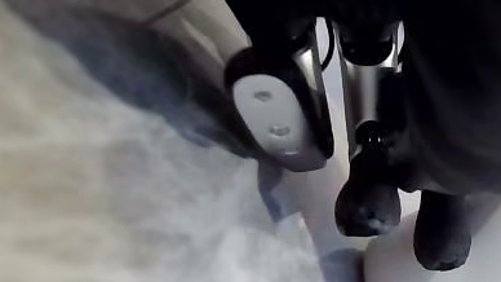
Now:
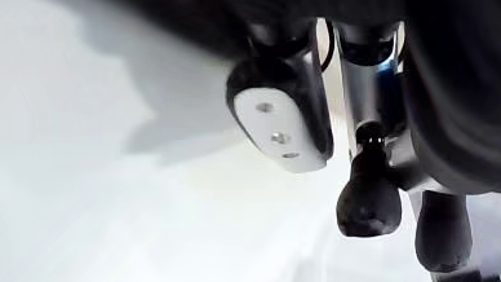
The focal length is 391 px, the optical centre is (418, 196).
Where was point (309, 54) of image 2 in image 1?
on the gripper
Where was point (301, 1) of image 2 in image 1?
on the gripper
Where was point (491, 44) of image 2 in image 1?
on the gripper
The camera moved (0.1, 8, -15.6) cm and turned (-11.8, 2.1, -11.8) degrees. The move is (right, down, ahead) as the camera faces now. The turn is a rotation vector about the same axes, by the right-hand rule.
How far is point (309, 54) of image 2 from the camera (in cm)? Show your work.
In image 1: it moves with the camera, so can't triangulate
Depth ≈ 10.2 cm
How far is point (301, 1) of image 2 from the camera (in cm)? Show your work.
In image 1: it moves with the camera, so can't triangulate
Depth ≈ 7.3 cm
